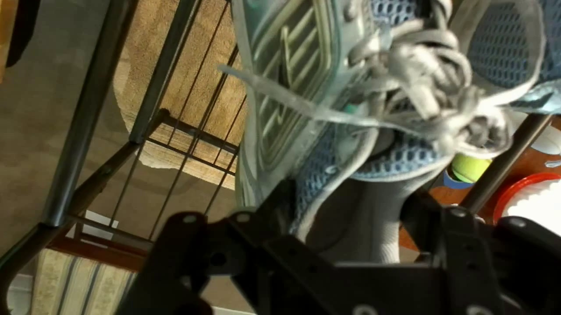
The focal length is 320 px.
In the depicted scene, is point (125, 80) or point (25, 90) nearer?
point (125, 80)

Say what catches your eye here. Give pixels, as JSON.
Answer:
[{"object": "shoe", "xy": [287, 105]}]

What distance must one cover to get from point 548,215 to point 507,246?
623 millimetres

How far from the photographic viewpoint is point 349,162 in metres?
0.126

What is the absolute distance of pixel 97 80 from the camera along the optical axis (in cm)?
19.8

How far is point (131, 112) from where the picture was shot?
0.526 meters

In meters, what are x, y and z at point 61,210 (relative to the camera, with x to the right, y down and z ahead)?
(-0.158, 0.037, 0.231)

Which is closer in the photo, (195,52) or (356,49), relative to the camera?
(356,49)

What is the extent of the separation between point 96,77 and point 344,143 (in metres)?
0.161

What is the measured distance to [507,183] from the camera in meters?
0.595

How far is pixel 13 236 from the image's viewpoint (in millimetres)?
1462

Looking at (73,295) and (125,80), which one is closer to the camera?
(125,80)

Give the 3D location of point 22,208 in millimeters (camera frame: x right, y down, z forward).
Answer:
(-1144, 219, 1417)

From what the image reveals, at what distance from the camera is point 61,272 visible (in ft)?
3.538

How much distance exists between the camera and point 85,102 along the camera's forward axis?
0.202 metres

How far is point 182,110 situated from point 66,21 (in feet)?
3.092

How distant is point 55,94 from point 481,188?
145.3 centimetres

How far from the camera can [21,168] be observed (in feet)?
4.422
